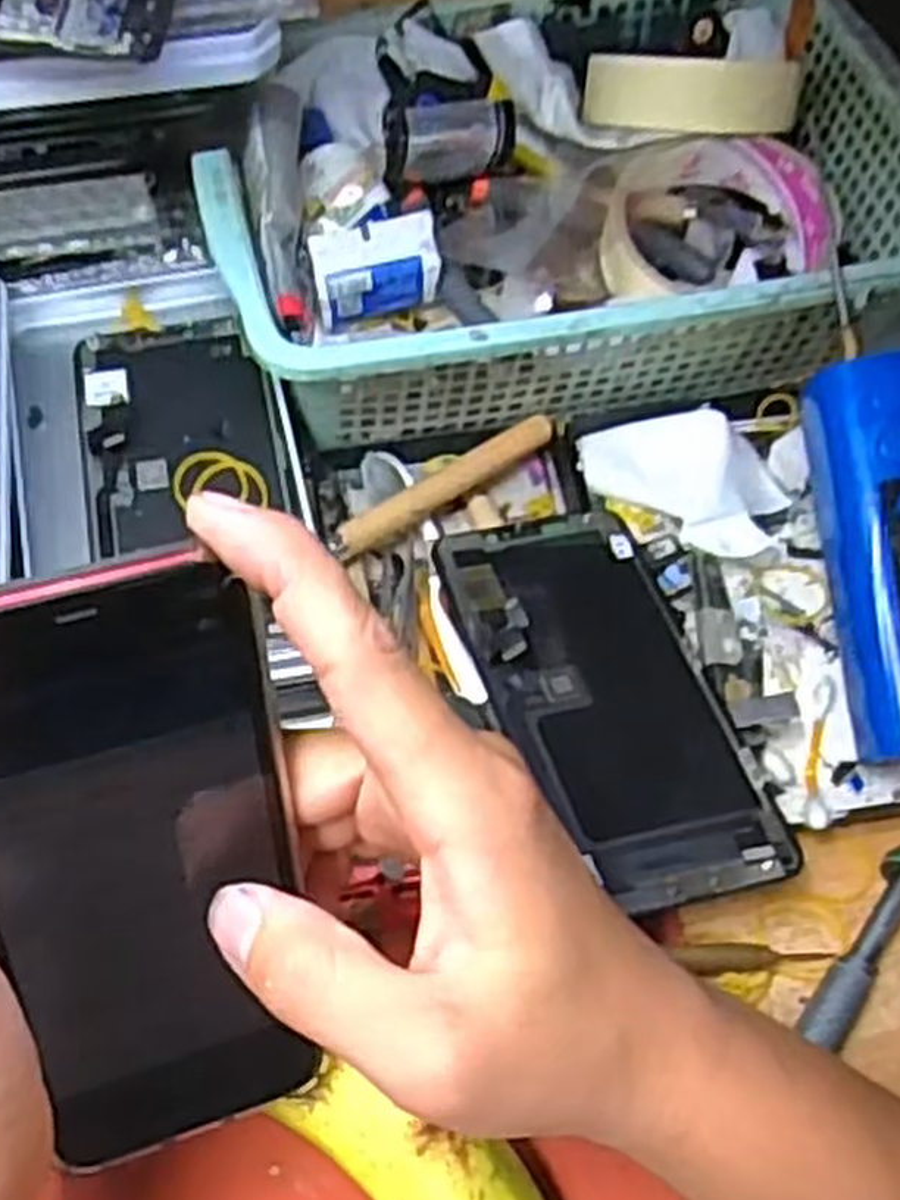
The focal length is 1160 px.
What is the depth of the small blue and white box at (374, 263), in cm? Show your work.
Opposite edges: (313, 281), (441, 257)
Actual size ≈ 5.0 cm
Size in the image = √((441 − 313)² + (281 − 257)²) = 130 px
Distance from the camera = focal length × actual size / size in the image = 1160 × 5.0 / 130 = 44.6 cm
